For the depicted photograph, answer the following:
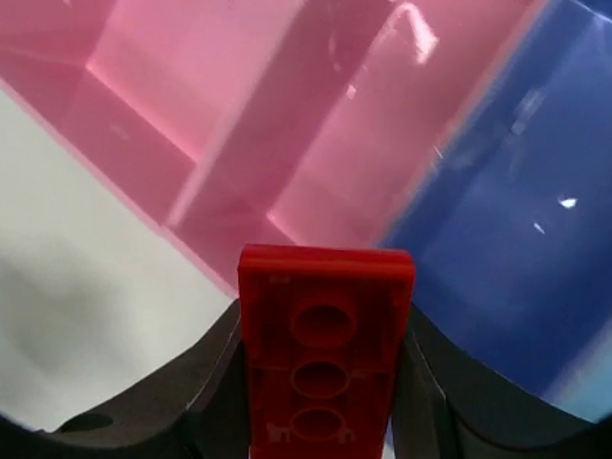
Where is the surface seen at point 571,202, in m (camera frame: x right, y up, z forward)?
(0.107, 0.011, 0.229)

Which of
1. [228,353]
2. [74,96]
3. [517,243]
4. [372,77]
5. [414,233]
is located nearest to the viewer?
[228,353]

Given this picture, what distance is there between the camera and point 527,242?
23.7 cm

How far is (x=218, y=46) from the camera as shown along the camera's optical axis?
301 mm

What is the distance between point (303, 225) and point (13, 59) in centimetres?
16.9

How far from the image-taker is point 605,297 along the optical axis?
0.735ft

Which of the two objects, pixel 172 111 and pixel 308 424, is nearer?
pixel 308 424

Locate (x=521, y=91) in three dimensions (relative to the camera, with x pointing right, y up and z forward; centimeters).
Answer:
(8.0, 5.1, 21.0)

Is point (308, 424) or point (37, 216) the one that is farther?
point (37, 216)

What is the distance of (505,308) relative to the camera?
0.796ft

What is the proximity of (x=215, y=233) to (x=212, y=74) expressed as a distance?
0.10 meters

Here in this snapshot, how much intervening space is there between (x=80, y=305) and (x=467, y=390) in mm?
320

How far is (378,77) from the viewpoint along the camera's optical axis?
262 millimetres

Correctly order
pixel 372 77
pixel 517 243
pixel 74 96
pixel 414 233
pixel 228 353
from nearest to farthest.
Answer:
pixel 228 353 < pixel 414 233 < pixel 517 243 < pixel 372 77 < pixel 74 96

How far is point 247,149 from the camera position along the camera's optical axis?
237 mm

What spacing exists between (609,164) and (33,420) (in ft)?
1.22

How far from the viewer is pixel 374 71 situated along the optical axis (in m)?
0.26

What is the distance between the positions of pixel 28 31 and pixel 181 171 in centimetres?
11.0

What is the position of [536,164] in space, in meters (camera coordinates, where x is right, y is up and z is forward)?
(0.095, 0.027, 0.234)

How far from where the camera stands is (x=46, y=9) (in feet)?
0.99

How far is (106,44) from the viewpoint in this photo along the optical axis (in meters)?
0.34

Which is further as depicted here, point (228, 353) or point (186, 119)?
point (186, 119)

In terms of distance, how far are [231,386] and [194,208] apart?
0.472 feet
